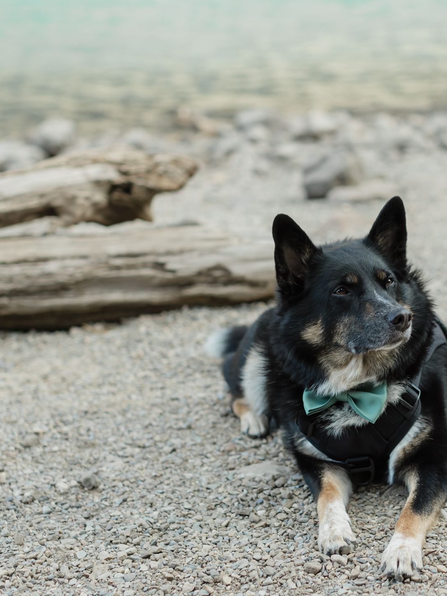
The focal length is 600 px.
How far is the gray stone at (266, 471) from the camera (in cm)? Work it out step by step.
Edges: (235, 471), (290, 470)
True size ≈ 32.5 cm
Size in the image = sqrt((290 - 235)^2 + (471 - 470)^2) = 55 px
Distance from the camera = focal length * true size / size in the image = 600 * 32.5 / 55 = 354.5 cm
